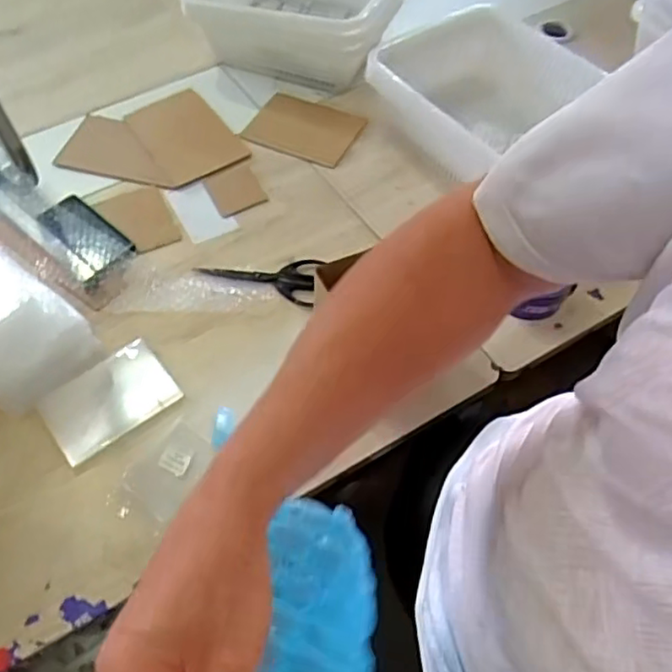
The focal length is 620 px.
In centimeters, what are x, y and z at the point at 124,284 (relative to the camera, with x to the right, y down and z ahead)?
(-30.9, -7.6, 87.9)

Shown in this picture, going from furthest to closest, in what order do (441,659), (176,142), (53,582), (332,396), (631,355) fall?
(176,142) > (53,582) > (441,659) > (332,396) > (631,355)

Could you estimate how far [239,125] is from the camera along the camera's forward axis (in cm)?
110.4

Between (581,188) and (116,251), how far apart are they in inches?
28.82

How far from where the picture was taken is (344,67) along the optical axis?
1109 mm

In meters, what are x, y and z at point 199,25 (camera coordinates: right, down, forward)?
(-0.252, -0.569, 1.116)

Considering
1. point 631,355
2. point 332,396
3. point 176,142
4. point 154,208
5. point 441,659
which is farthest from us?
point 176,142

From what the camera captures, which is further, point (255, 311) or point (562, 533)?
point (255, 311)

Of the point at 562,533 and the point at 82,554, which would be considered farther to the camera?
the point at 82,554

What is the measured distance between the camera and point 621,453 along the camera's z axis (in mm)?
286

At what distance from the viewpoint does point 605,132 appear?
30.9cm

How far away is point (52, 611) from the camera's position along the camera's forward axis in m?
0.64

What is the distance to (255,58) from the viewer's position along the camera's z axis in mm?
1143

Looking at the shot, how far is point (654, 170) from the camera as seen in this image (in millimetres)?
292

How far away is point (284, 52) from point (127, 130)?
0.31 metres

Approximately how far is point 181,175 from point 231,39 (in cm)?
28.6

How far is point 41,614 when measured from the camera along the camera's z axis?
25.15 inches

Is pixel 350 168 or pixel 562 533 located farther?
pixel 350 168

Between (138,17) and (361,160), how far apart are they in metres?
0.78

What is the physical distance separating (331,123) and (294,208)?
261 mm

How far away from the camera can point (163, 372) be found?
0.80 metres

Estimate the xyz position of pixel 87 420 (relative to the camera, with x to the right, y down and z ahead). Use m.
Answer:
(-0.313, 0.106, 0.755)

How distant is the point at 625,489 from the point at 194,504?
195 mm
